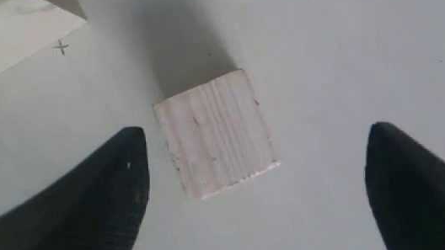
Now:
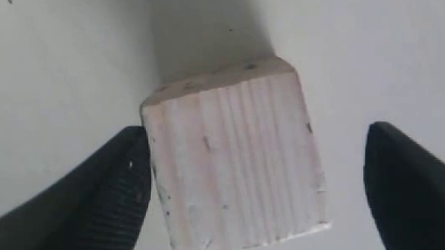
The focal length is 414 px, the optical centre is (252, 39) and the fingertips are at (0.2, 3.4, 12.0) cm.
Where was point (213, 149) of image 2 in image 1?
[200, 124]
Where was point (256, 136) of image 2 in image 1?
[225, 112]
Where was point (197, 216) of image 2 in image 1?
[197, 168]
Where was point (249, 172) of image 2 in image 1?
[224, 136]
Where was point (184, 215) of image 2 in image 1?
[189, 168]
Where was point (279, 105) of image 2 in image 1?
[235, 91]
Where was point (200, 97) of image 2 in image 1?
[188, 93]
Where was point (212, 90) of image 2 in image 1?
[194, 88]
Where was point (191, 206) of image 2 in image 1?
[192, 162]
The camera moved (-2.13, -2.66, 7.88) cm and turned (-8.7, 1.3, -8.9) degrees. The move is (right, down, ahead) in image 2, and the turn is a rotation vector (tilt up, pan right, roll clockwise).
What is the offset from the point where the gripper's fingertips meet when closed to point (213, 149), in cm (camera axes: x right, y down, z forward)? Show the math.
Same point in image 1: (200, 124)
Lens distortion: small
With the camera's turn undone = (200, 124) rotated by (8.7, -1.3, 8.9) degrees = (184, 51)
Disparity in y = 51 - 149 = -98 px
Pixels from centre = 51 - 39 = 12 px
Depth = (focal length * move down - pixels from centre * move ahead) / disparity = (414 * (-2.66) - 12 * 7.88) / (-98) = (-1101.24 - 94.56) / (-98) = -1195.8 / (-98) = 12.2 cm
Right of the camera = (x - centre x) * depth / focal length = (213 - 252) * 12.2 / 414 = -1.1 cm
Down from the camera = (y - centre y) * depth / focal length = (149 - 39) * 12.2 / 414 = 3.2 cm
Offset = (right, down, depth) - fingertips = (-1.1, 3.2, 12.2) - (0.2, 3.4, 12.0) = (-1.3, -0.2, 0.2) cm
Between the fingers? yes
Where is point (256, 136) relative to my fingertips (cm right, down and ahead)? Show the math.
Same point in image 1: (225, 112)
Lens distortion: small
With the camera's turn undone = (225, 112) rotated by (8.7, -1.3, 8.9) degrees = (210, 43)
Disparity in y = 43 - 136 = -93 px
Pixels from centre = 43 - 39 = 4 px
Depth = (focal length * move down - pixels from centre * move ahead) / disparity = (414 * (-2.66) - 4 * 7.88) / (-93) = (-1101.24 - 31.52) / (-93) = -1132.76 / (-93) = 12.2 cm
Right of the camera = (x - centre x) * depth / focal length = (256 - 252) * 12.2 / 414 = 0.1 cm
Down from the camera = (y - centre y) * depth / focal length = (136 - 39) * 12.2 / 414 = 2.9 cm
Offset = (right, down, depth) - fingertips = (0.1, 2.9, 12.2) - (0.2, 3.4, 12.0) = (-0.1, -0.5, 0.2) cm
Between the fingers? yes
